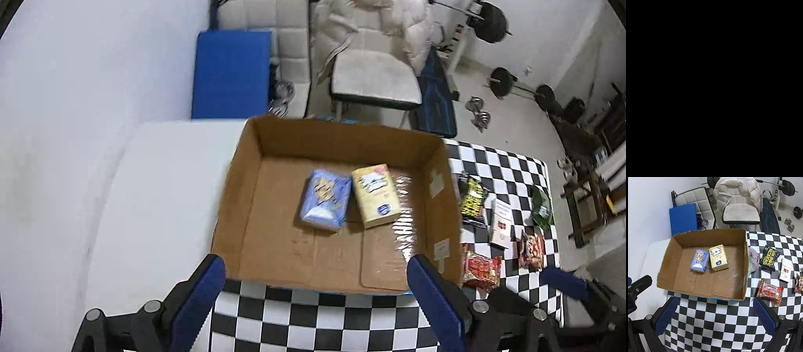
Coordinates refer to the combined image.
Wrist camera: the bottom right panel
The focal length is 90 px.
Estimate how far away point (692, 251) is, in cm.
44.2
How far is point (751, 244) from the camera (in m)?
0.384
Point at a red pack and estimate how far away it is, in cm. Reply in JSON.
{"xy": [770, 291], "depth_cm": 28.6}
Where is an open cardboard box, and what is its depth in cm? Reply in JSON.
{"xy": [666, 261], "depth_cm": 36.0}
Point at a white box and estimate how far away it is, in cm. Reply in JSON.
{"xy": [785, 269], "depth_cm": 30.9}
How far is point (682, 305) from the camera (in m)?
0.369
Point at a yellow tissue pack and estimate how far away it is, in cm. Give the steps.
Position in the image: (718, 258)
Endpoints: (714, 246), (721, 269)
Size in the image = √((721 − 714)² + (269 − 246)²) = 24 px
Actual size ≈ 9.9 cm
Distance from the camera = focal length × actual size ÷ size in the image = 90 × 9.9 ÷ 24 = 37.1 cm
